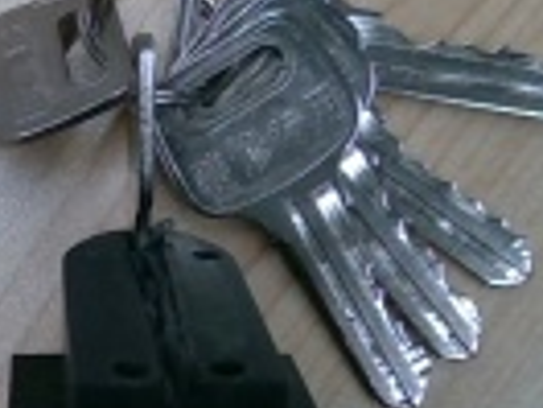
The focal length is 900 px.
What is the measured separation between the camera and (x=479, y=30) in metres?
0.13

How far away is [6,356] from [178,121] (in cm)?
3.8

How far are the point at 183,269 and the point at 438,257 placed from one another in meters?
0.04

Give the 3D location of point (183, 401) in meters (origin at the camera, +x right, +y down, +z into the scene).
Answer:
(-0.008, 0.017, 0.077)

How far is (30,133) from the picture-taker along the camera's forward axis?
110 mm

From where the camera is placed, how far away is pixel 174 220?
112 mm

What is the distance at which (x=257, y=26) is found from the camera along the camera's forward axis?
0.390ft

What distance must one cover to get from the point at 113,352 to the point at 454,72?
65 mm

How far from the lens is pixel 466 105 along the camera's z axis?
0.12 meters

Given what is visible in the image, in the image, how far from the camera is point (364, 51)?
120 millimetres

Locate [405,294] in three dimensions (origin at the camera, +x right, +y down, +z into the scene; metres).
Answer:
(0.016, 0.012, 0.121)

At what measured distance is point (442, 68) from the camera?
12.3 centimetres

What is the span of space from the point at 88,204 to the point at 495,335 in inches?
2.15

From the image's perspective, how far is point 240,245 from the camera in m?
0.12

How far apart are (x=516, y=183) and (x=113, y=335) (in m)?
0.06

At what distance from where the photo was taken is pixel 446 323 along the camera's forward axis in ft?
0.40

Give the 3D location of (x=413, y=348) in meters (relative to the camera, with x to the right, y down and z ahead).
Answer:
(0.017, 0.018, 0.120)
